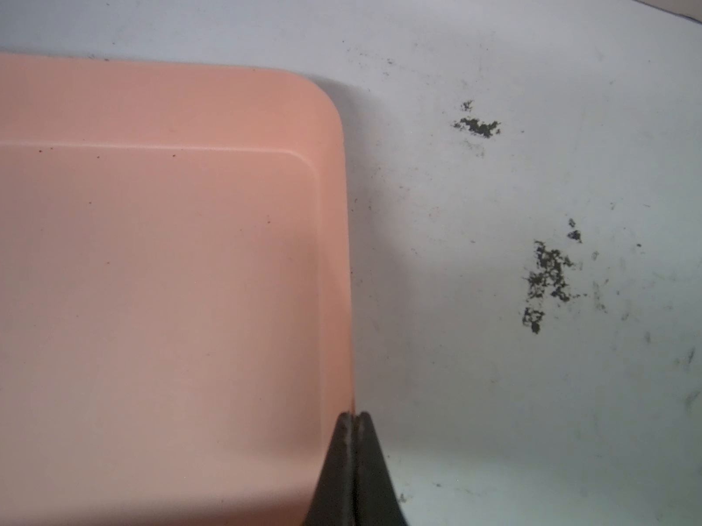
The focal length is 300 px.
From the camera's viewpoint, is the surface at x=537, y=279 closer in than the surface at x=567, y=49? Return a boolean.

true

I need to know if the surface at x=172, y=426 is closer than 0.3 m to the camera. Return a boolean.

true

Now find how far the surface at x=451, y=484 is from the surface at x=537, y=279. I need it in meters.

0.105

What's the depth to the surface at x=120, y=347 (meters)?

0.124

Estimate depth: the surface at x=104, y=384. I need it in meters.

0.121

Distance of the surface at x=263, y=238 from the lens (meters)?

0.141

Measure the surface at x=263, y=238 to the surface at x=172, y=426, straight line. I need it in meters.

0.082

Compute the depth of the surface at x=451, y=484 in camera coordinates. I need it in meters.

0.135

